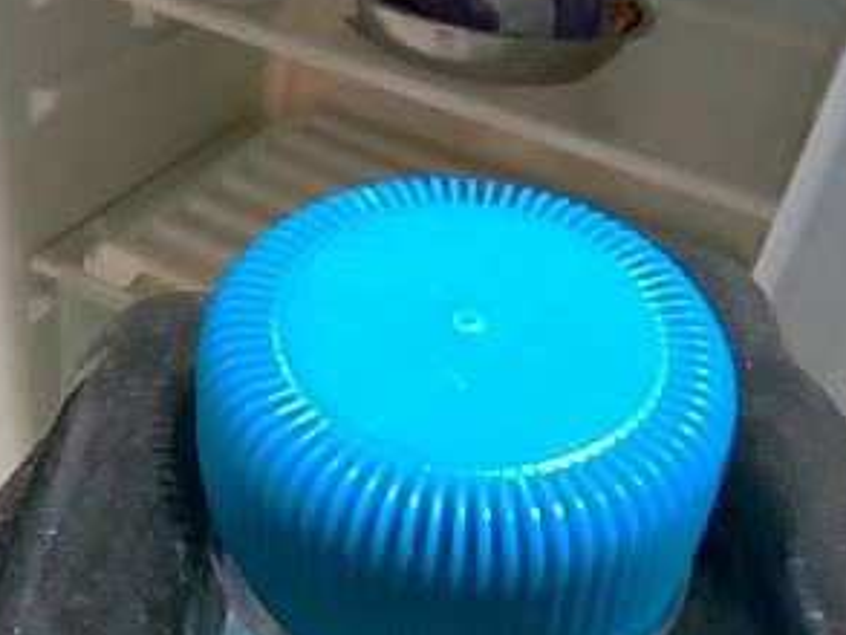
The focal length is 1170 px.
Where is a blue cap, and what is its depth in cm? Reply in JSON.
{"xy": [469, 391], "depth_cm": 6.4}
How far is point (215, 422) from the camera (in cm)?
6.7
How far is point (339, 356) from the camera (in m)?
0.067
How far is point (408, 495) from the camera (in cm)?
6.0
